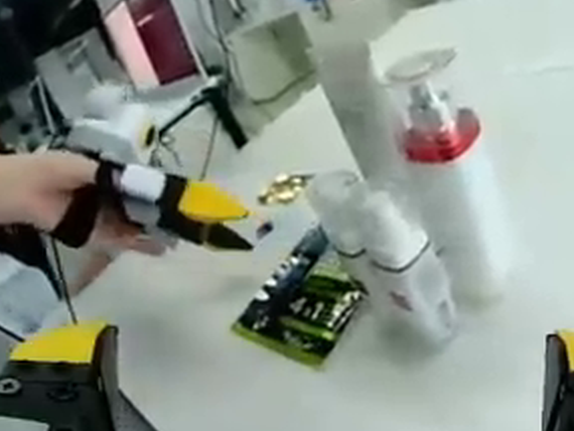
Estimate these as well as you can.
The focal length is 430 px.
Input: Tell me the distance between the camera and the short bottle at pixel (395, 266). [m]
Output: 0.219 m
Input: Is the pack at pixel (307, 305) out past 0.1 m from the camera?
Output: Yes
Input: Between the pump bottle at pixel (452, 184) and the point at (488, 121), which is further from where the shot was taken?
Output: The point at (488, 121)
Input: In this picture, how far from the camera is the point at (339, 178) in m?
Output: 0.241 m
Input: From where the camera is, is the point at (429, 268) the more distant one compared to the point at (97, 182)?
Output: No
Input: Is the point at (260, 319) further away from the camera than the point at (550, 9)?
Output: No
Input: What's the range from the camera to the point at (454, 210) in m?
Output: 0.224 m
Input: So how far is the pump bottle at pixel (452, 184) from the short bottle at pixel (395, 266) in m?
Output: 0.053 m
